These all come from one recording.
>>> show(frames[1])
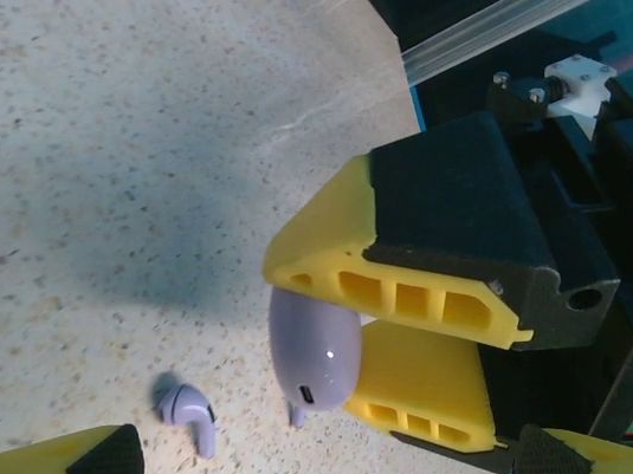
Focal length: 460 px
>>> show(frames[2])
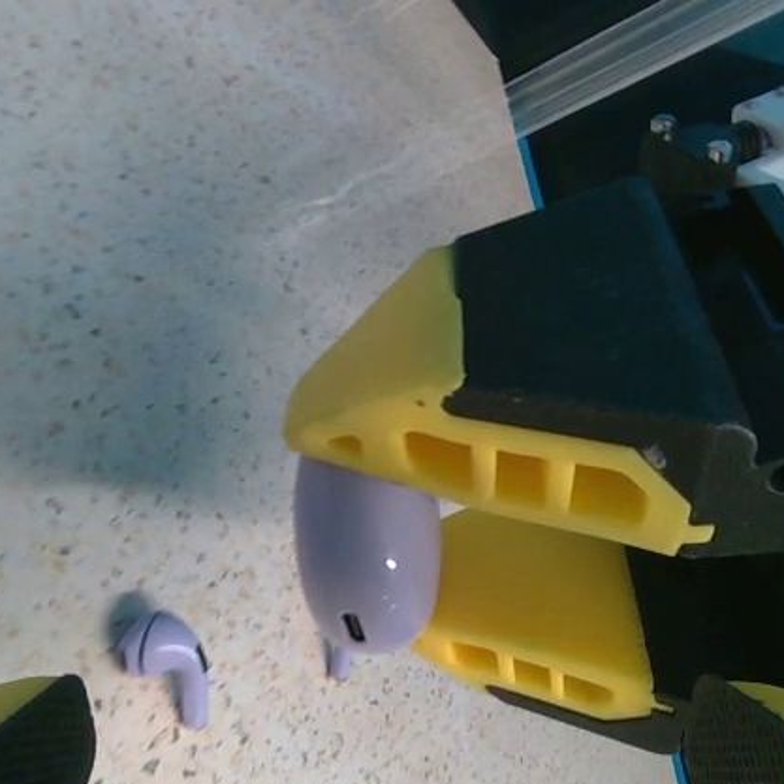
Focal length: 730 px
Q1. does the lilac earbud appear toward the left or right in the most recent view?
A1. Left

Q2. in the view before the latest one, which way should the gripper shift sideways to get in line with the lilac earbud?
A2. Left

